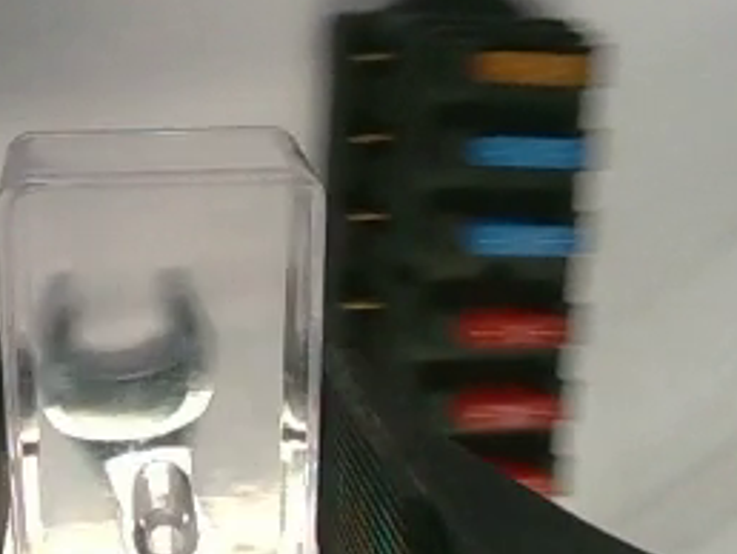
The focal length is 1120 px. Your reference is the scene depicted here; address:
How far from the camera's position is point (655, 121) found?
0.26 meters

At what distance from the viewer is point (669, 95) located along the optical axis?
254mm

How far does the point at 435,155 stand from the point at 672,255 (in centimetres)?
8.2

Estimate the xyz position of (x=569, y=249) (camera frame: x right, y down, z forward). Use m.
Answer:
(0.035, -0.005, 0.212)

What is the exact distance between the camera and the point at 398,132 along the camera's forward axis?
209 mm

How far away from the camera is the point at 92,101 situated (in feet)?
0.68

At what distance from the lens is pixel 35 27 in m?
0.20

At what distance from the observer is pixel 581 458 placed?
0.882 ft

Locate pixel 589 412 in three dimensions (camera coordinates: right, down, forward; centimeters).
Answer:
(4.8, 3.0, 26.7)

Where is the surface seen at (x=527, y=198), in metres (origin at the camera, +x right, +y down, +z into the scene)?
(0.028, -0.014, 0.211)

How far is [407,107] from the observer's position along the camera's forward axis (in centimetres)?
20.7

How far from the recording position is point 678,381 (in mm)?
273

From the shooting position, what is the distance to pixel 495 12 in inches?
8.94
